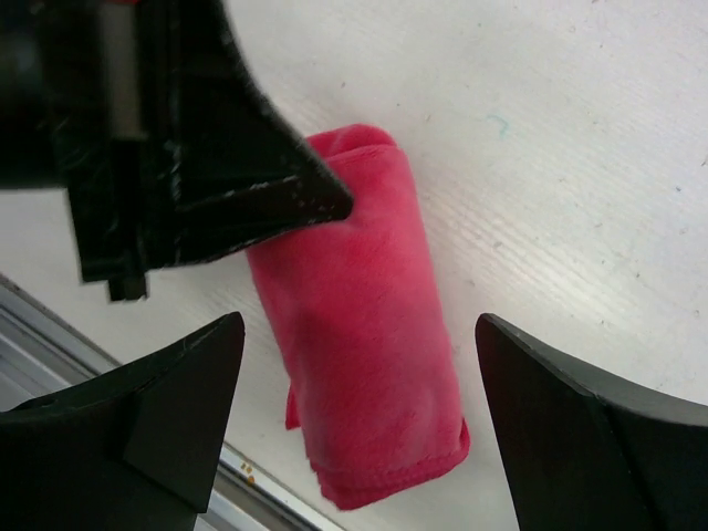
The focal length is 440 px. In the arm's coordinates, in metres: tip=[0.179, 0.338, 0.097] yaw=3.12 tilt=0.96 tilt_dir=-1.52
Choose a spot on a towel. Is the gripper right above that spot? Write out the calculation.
Towel: pixel (347, 290)
Spot straight below the gripper: (364, 322)
Error right in the image ≈ -0.006 m
Error up in the image ≈ 0.012 m
Image right, in the arm's axes = (cos(yaw), sin(yaw)) = (cos(3.12), sin(3.12)) = (-1.000, 0.022)
Image up, in the arm's axes = (-sin(yaw), cos(yaw)) = (-0.022, -1.000)
Move = error right * image right + error up * image up = -0.006 * (-1.000, 0.022) + 0.012 * (-0.022, -1.000) = (0.006, -0.012) m
Target = tip + move = (0.179, 0.338) + (0.006, -0.012) = (0.185, 0.326) m
Distance to move = sqrt(0.006^2 + (-0.012)^2) = 0.013 m
Lined up (within 0.02 m)? 0.013 < 0.02, so yes
